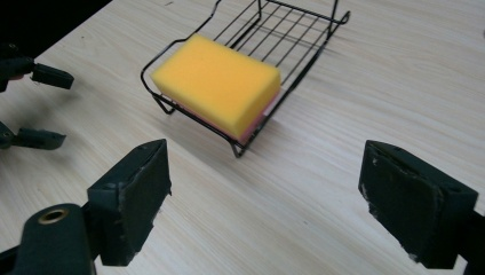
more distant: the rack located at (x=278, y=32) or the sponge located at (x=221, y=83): the rack
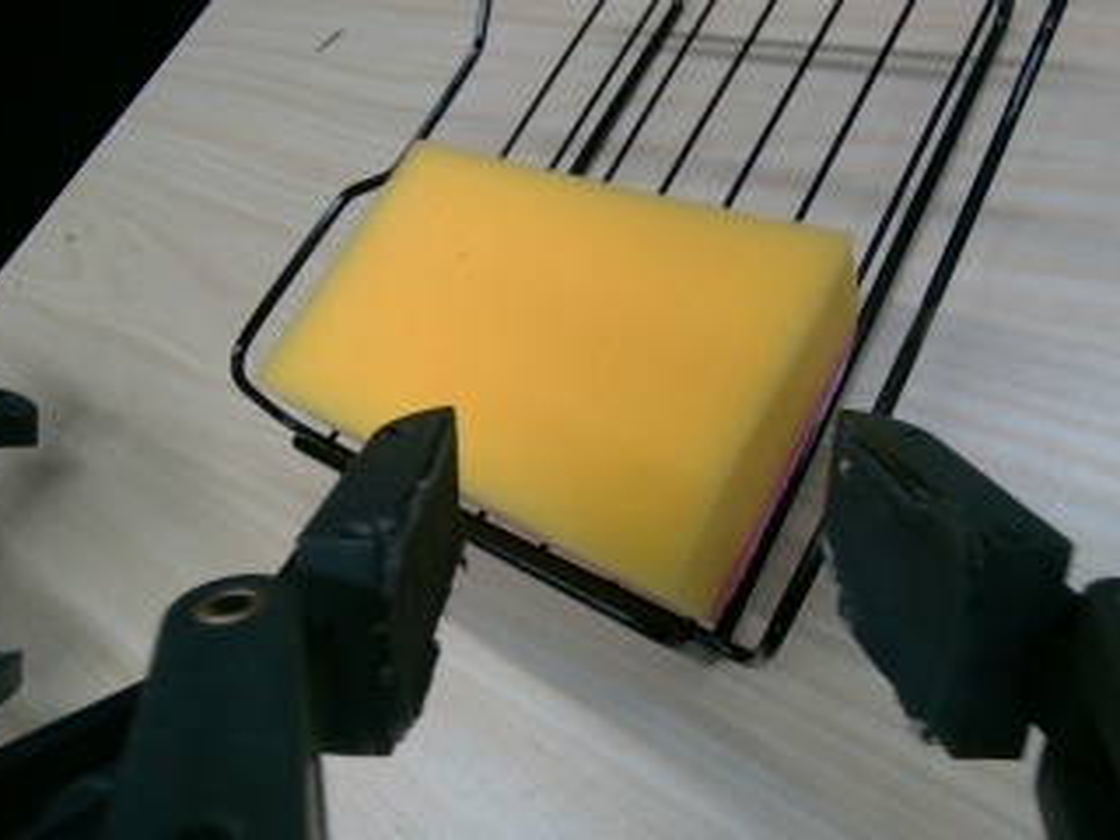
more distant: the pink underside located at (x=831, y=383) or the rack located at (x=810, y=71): the rack
